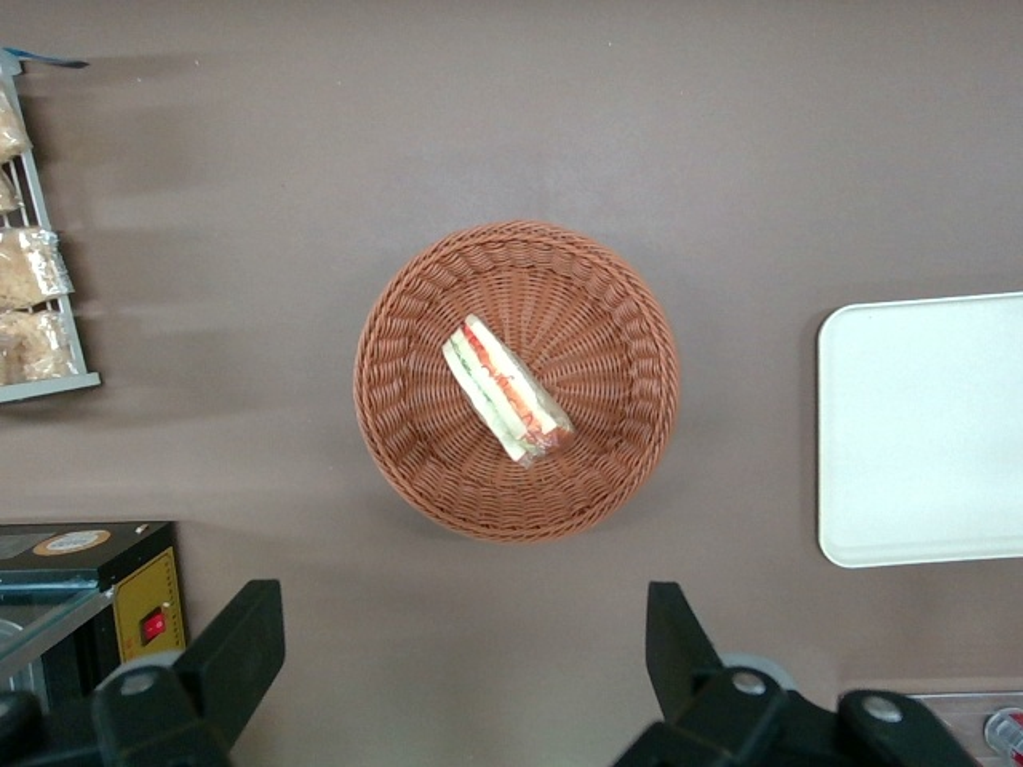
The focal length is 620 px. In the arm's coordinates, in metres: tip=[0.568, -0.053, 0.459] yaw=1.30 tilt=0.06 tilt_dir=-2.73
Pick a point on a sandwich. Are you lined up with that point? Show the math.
Sandwich: pixel (504, 390)
Where the gripper would land: (514, 404)
Error right in the picture ≈ -0.009 m
Error up in the picture ≈ 0.010 m
Picture right, in the arm's axes = (cos(yaw), sin(yaw)) = (cos(1.30), sin(1.30)) = (0.267, 0.964)
Picture up, in the arm's axes = (-sin(yaw), cos(yaw)) = (-0.964, 0.267)
Move = error right · picture right + error up · picture up = -0.009 · (0.267, 0.964) + 0.010 · (-0.964, 0.267) = (-0.012, -0.006) m
Goal = tip + move = (0.568, -0.053) + (-0.012, -0.006) = (0.556, -0.059) m
Length of the move = √((-0.012)² + (-0.006)²) = 0.013 m
Lined up (within 0.02 m)? 0.013 < 0.02, so yes
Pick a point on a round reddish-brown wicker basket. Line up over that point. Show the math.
Round reddish-brown wicker basket: pixel (398, 432)
Where the gripper would land: (514, 404)
Error right in the picture ≈ -0.115 m
Error up in the picture ≈ -0.037 m
Picture right, in the arm's axes = (cos(yaw), sin(yaw)) = (cos(1.30), sin(1.30)) = (0.267, 0.964)
Picture up, in the arm's axes = (-sin(yaw), cos(yaw)) = (-0.964, 0.267)
Move = error right · picture right + error up · picture up = -0.115 · (0.267, 0.964) + (-0.037) · (-0.964, 0.267) = (0.005, -0.121) m
Goal = tip + move = (0.568, -0.053) + (0.005, -0.121) = (0.573, -0.174) m
Length of the move = √(0.005² + (-0.121)²) = 0.121 m
Lined up already (within 0.02 m)? 0.121 ≥ 0.02, so no
